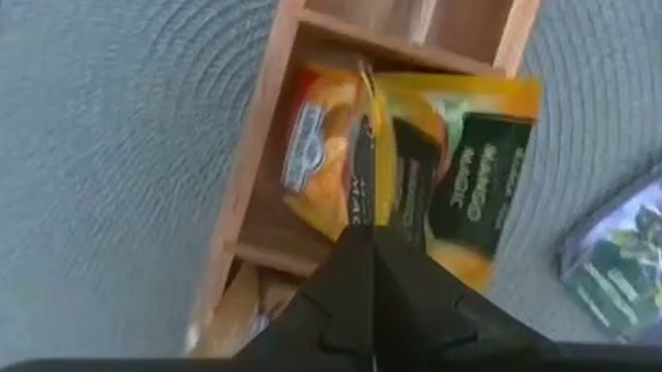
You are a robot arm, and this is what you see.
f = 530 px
Where along the depth axis is the yellow-green sachet @ (462, 181), counting from the camera? Roughly is fine. Answer: Roughly 16 cm
Where along the depth axis is point (75, 62), counting from the camera? Roughly is fine. Answer: Roughly 20 cm
Where along the depth axis is point (319, 285), counting from the camera? Roughly is fine. Answer: Roughly 8 cm
